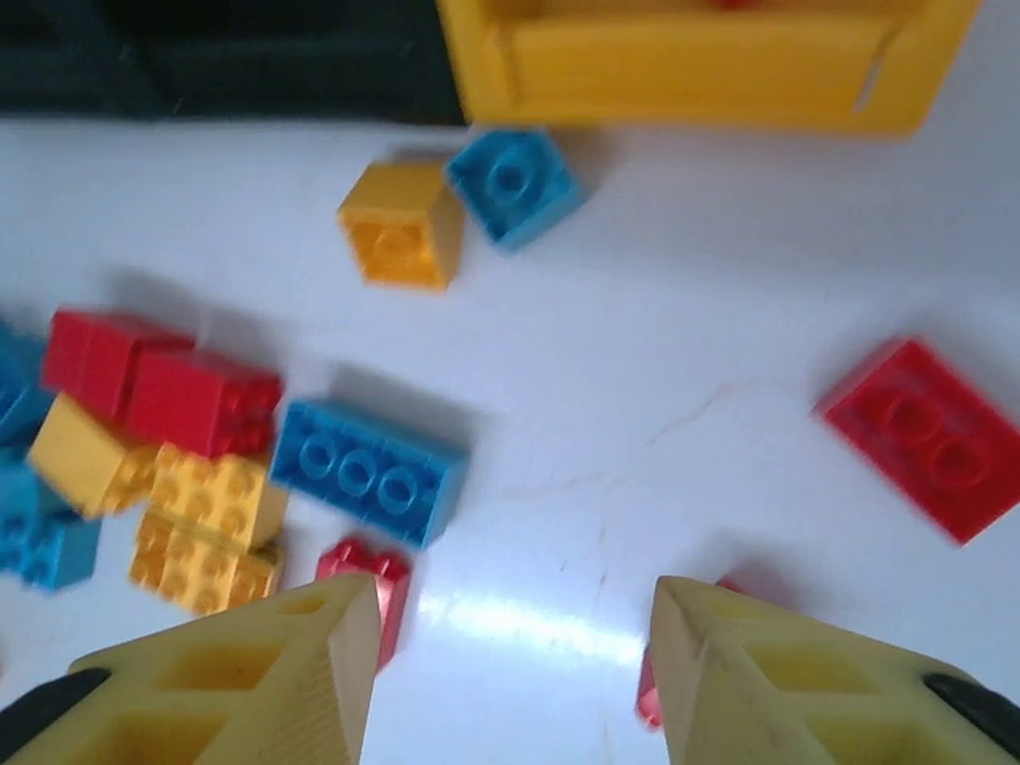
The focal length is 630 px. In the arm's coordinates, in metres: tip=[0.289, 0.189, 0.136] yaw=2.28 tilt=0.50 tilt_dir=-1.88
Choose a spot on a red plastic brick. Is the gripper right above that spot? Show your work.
Red plastic brick: pixel (915, 418)
Spot straight below the gripper: (612, 467)
Error right in the image: about 0.082 m
Error up in the image: about 0.022 m
Image right, in the arm's axes = (cos(yaw), sin(yaw)) = (cos(2.28), sin(2.28)) = (-0.651, 0.759)
Image up, in the arm's axes = (-sin(yaw), cos(yaw)) = (-0.759, -0.651)
Move = error right * image right + error up * image up = 0.082 * (-0.651, 0.759) + 0.022 * (-0.759, -0.651) = (-0.070, 0.048) m
Goal = tip + move = (0.289, 0.189) + (-0.070, 0.048) = (0.219, 0.237) m
Length of the move = sqrt((-0.070)^2 + 0.048^2) = 0.085 m
Lined up (within 0.02 m)? 0.085 >= 0.02, so no
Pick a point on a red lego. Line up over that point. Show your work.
Red lego: pixel (348, 558)
Spot straight below the gripper: (612, 467)
Error right in the image: about -0.094 m
Error up in the image: about -0.037 m
Image right, in the arm's axes = (cos(yaw), sin(yaw)) = (cos(2.28), sin(2.28)) = (-0.651, 0.759)
Image up, in the arm's axes = (-sin(yaw), cos(yaw)) = (-0.759, -0.651)
Move = error right * image right + error up * image up = -0.094 * (-0.651, 0.759) + (-0.037) * (-0.759, -0.651) = (0.089, -0.047) m
Goal = tip + move = (0.289, 0.189) + (0.089, -0.047) = (0.378, 0.142) m
Length of the move = sqrt(0.089^2 + (-0.047)^2) = 0.101 m
Lined up already (within 0.02 m)? 0.101 >= 0.02, so no
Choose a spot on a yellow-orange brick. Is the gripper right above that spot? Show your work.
Yellow-orange brick: pixel (90, 461)
Spot straight below the gripper: (612, 467)
Error right in the image: about -0.193 m
Error up in the image: about -0.004 m
Image right, in the arm's axes = (cos(yaw), sin(yaw)) = (cos(2.28), sin(2.28)) = (-0.651, 0.759)
Image up, in the arm's axes = (-sin(yaw), cos(yaw)) = (-0.759, -0.651)
Move = error right * image right + error up * image up = -0.193 * (-0.651, 0.759) + (-0.004) * (-0.759, -0.651) = (0.129, -0.144) m
Goal = tip + move = (0.289, 0.189) + (0.129, -0.144) = (0.418, 0.045) m
Length of the move = sqrt(0.129^2 + (-0.144)^2) = 0.193 m
Lined up (within 0.02 m)? 0.193 >= 0.02, so no
